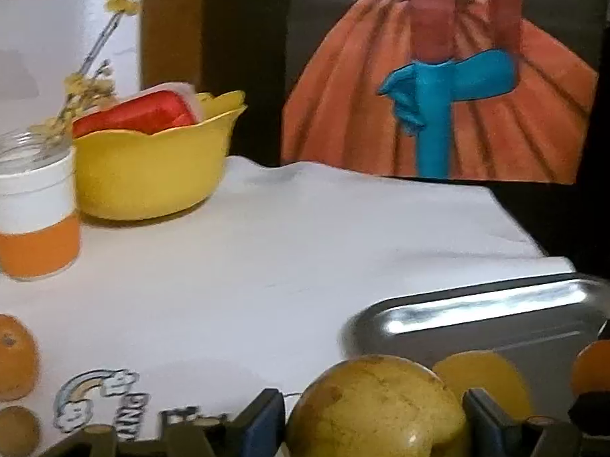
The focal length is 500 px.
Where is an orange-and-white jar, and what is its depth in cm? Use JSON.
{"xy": [30, 210], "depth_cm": 30.3}
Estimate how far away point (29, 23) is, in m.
0.334
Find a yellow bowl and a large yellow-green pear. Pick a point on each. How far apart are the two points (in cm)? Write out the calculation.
Yellow bowl: at (154, 163), depth ≈ 38.2 cm
Large yellow-green pear: at (379, 435), depth ≈ 12.6 cm
Offset in the image plane ≈ 23.0 cm
Depth offset = 38.2 − 12.6 = 25.6 cm
Straight-line distance = √(offset in the image plane² + depth offset²) = √(23.0² + 25.6²) = 34.4 cm
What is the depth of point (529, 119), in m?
0.876
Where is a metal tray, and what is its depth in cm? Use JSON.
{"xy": [489, 307], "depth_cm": 33.7}
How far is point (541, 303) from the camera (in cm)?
34.5
